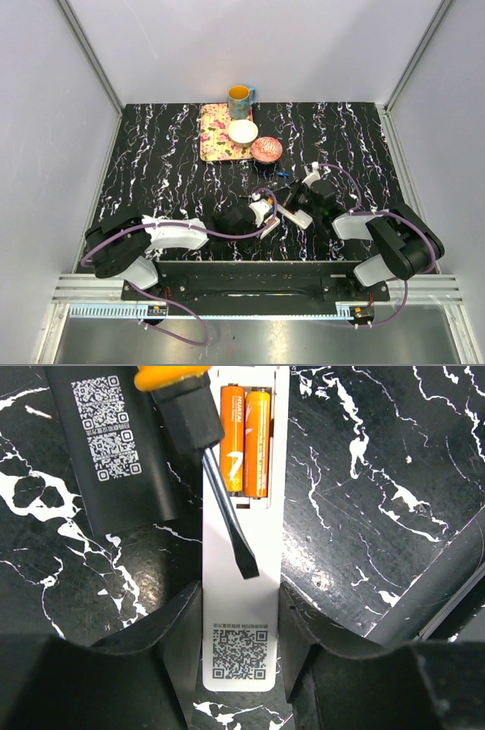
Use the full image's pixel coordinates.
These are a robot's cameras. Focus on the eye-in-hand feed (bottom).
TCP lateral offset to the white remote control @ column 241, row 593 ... right: 0.1 cm
